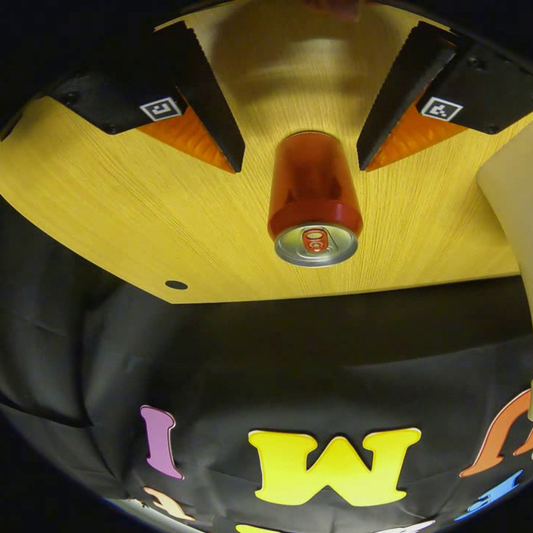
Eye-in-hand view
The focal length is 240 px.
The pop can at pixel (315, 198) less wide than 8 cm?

yes

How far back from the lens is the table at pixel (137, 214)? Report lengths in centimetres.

24.5 cm

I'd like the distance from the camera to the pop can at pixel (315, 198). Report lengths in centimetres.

12.5 cm

